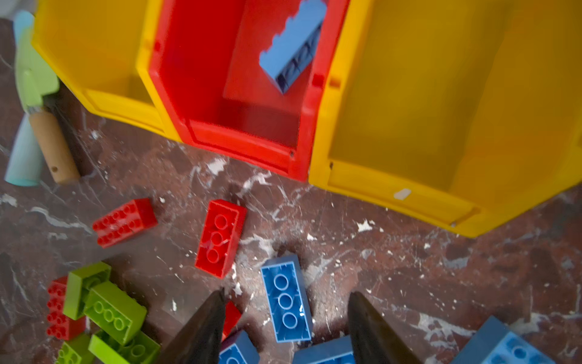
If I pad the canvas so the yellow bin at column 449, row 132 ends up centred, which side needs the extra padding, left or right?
Right

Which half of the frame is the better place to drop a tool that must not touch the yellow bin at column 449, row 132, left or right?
Left

